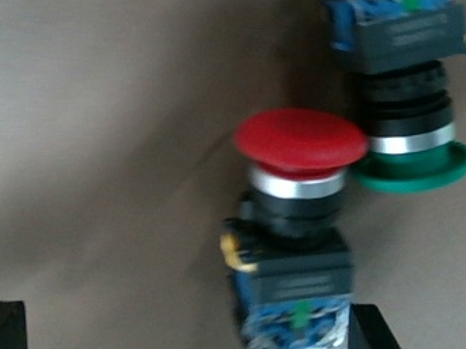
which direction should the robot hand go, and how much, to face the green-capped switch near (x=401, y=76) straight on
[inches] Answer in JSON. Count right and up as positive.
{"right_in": 2.4, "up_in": 2.8}
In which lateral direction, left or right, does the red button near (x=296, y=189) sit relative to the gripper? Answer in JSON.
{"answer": "right"}
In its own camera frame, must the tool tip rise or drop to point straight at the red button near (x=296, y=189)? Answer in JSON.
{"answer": "up"}
